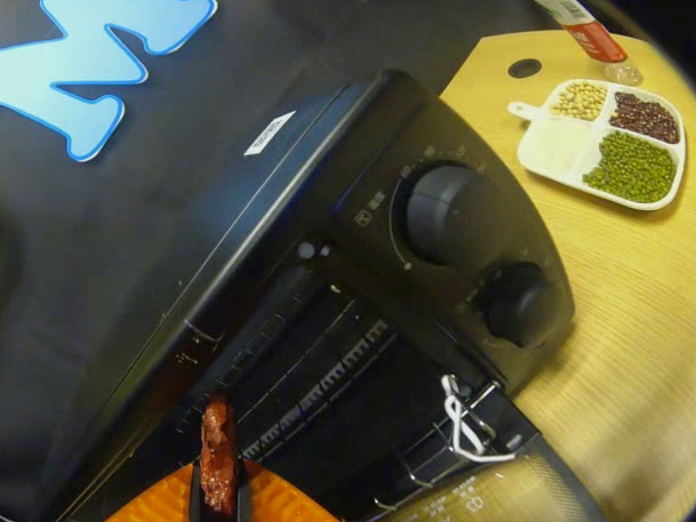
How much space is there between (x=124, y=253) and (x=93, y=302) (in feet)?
0.325

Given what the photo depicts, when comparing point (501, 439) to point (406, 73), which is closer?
point (406, 73)

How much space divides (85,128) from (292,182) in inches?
17.10

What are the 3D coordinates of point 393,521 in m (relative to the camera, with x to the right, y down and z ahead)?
(0.045, 0.166, 0.166)

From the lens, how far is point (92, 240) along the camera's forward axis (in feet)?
1.284

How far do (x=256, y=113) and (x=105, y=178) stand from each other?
0.707 ft

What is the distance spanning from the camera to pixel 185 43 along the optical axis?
372mm

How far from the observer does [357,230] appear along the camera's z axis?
114mm

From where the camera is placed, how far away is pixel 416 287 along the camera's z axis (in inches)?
5.29

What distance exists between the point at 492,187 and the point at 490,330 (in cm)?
7.6

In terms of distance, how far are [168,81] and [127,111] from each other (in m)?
0.070

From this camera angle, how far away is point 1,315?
1.169ft

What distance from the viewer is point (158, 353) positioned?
0.317 ft

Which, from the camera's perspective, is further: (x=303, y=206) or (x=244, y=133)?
(x=244, y=133)

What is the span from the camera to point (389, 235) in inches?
4.72

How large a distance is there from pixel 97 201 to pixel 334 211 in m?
0.419

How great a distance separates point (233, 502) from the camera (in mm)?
85

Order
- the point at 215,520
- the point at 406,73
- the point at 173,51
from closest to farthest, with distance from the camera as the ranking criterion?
the point at 215,520, the point at 406,73, the point at 173,51

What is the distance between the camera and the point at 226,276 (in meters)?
0.097

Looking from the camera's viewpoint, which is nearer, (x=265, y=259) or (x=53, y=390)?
(x=265, y=259)

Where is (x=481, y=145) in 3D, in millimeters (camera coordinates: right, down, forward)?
(53, -48, 125)

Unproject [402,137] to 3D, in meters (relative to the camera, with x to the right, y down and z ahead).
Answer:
(0.020, -0.043, 0.108)

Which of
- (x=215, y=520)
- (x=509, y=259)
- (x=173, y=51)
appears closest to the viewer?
(x=215, y=520)
